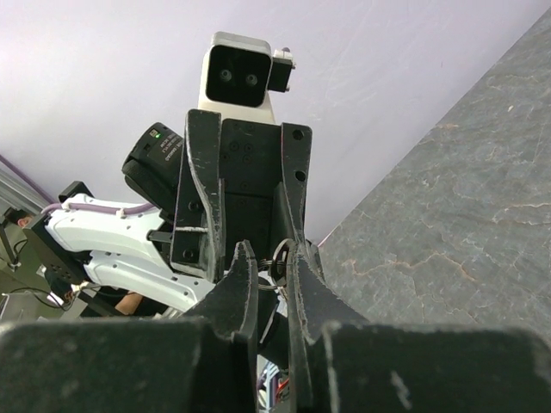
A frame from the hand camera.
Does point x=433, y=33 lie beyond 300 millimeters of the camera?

Yes

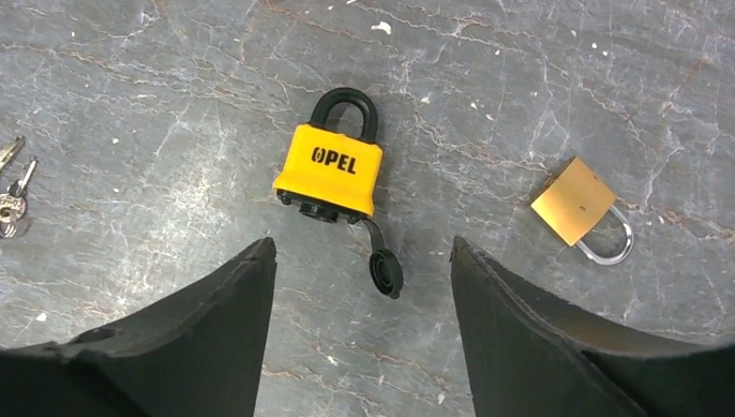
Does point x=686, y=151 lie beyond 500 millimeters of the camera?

No

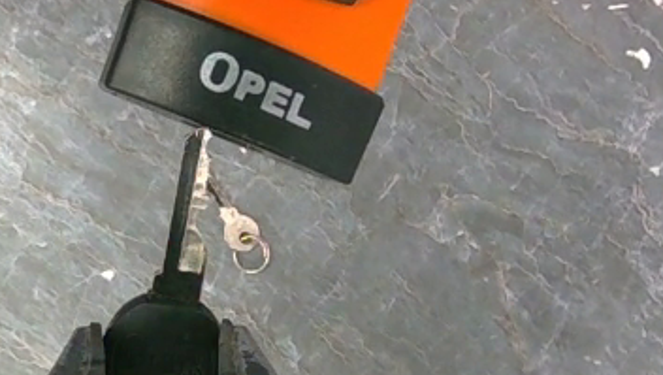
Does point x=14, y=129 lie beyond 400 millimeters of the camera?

No

